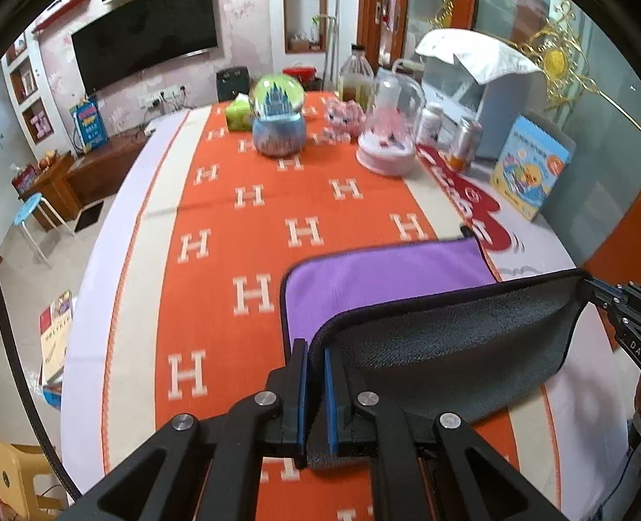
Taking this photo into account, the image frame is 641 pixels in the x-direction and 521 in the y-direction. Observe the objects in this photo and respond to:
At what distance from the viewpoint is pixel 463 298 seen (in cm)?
13.9

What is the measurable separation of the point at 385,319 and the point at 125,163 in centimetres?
206.9

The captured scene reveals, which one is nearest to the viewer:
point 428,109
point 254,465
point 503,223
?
point 254,465

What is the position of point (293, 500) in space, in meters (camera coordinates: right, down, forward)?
(-0.022, 0.209, 0.162)

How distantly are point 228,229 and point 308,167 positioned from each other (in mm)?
184

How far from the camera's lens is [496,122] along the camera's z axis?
1.377 ft

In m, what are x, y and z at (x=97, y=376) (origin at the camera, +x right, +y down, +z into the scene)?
(-0.265, 0.132, 0.210)

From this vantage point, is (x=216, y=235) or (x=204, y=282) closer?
(x=204, y=282)

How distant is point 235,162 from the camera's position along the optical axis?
0.455 m

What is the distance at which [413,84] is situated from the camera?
1.112ft

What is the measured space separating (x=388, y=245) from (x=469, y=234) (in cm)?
14.1

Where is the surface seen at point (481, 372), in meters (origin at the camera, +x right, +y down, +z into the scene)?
(0.136, 0.090, 0.179)

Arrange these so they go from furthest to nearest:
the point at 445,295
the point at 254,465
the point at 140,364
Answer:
the point at 140,364, the point at 445,295, the point at 254,465

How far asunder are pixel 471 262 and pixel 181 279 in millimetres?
380

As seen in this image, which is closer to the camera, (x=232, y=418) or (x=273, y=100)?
(x=232, y=418)

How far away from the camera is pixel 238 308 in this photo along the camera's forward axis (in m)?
0.279

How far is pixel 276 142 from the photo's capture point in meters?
0.434

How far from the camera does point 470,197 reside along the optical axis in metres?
0.427

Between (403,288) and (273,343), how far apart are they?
157 millimetres

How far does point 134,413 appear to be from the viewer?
0.193 m

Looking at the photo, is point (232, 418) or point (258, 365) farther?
point (258, 365)

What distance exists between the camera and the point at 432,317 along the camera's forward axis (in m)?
0.136

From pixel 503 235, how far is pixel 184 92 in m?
2.136
